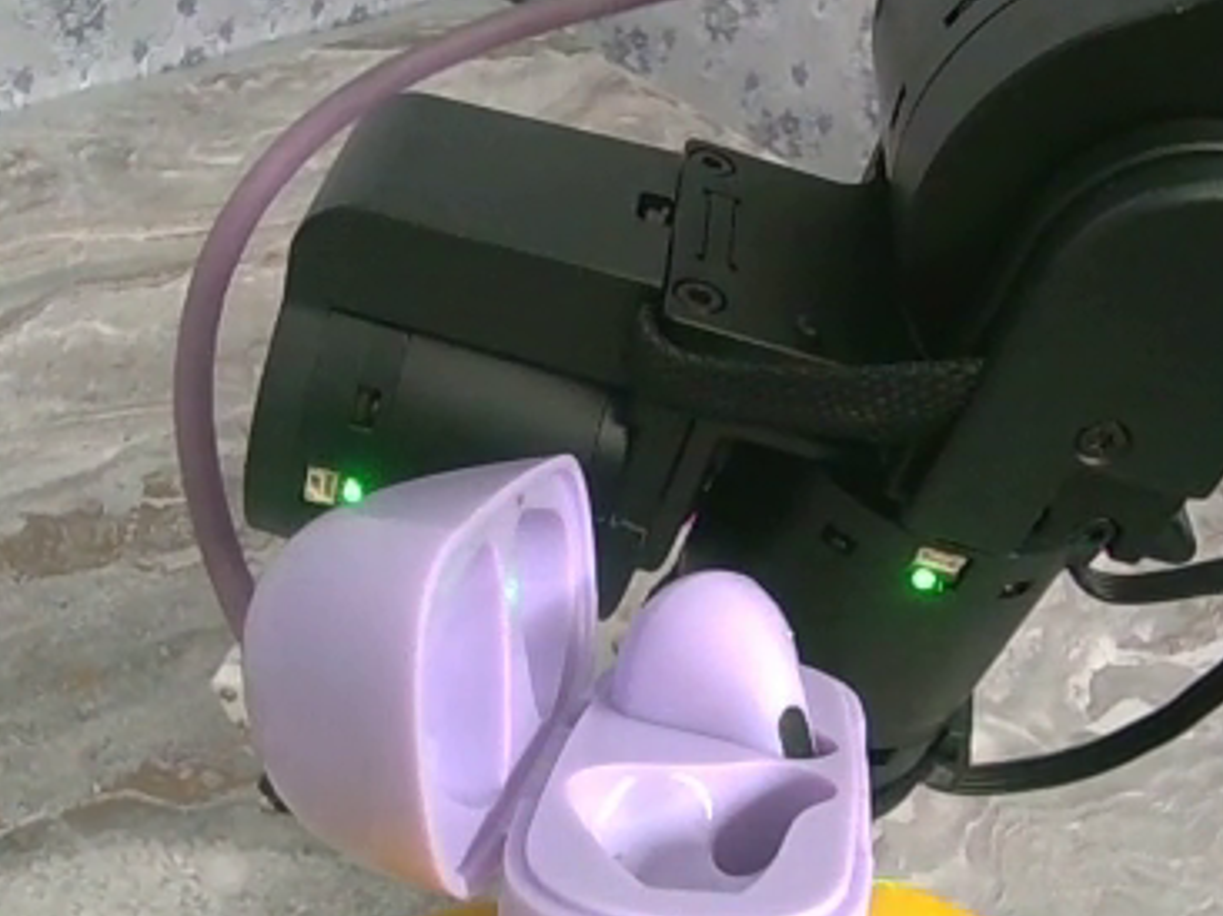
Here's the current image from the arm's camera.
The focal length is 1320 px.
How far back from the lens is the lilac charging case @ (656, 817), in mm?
Depth: 71 mm.

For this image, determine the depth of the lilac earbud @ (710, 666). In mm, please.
I'd estimate 75 mm.

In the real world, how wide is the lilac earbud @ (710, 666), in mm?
Something like 10 mm.

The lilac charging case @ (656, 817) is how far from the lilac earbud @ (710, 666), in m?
I'd say 0.009 m.

